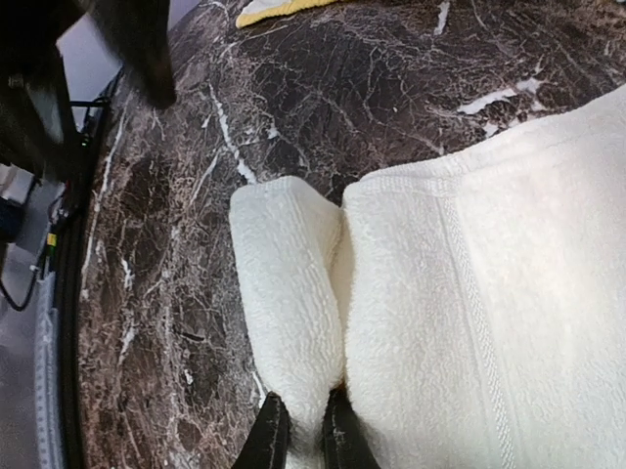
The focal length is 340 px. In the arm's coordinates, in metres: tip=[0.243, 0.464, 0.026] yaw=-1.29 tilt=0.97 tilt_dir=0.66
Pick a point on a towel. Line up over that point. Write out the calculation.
Towel: pixel (464, 303)
Where the gripper would land: (305, 405)
Offset right in the image ≈ 0.050 m
Offset up in the image ≈ 0.027 m
Image right, in the arm's axes = (cos(yaw), sin(yaw)) = (cos(-1.29), sin(-1.29)) = (0.277, -0.961)
Image up, in the arm's axes = (-sin(yaw), cos(yaw)) = (0.961, 0.277)
Move = offset right * image right + offset up * image up = 0.050 * (0.277, -0.961) + 0.027 * (0.961, 0.277) = (0.040, -0.041) m
Goal = tip + move = (0.243, 0.464) + (0.040, -0.041) = (0.283, 0.423) m
Length of the move = sqrt(0.040^2 + (-0.041)^2) = 0.057 m
Lined up already (within 0.02 m)? 0.057 >= 0.02, so no
